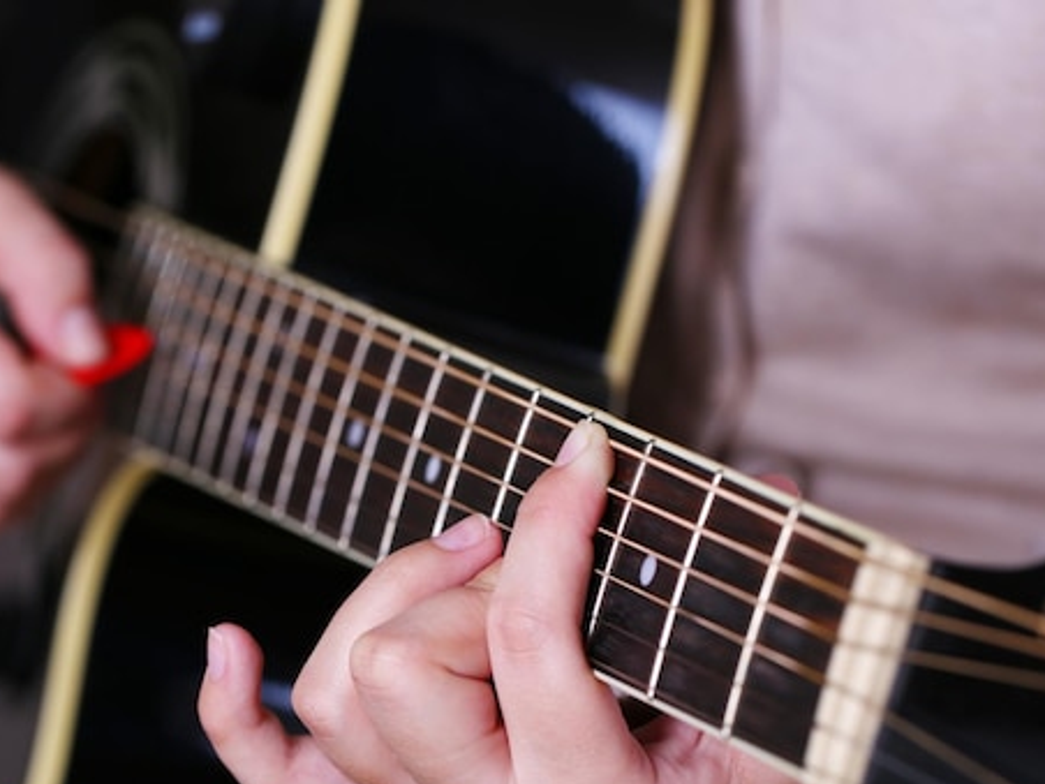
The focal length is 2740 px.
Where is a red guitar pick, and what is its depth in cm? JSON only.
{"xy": [116, 354], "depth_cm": 69.0}
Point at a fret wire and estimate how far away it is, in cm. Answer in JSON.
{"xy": [757, 618], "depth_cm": 46.1}
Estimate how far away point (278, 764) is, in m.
0.508
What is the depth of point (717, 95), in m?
0.704
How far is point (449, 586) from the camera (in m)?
0.491
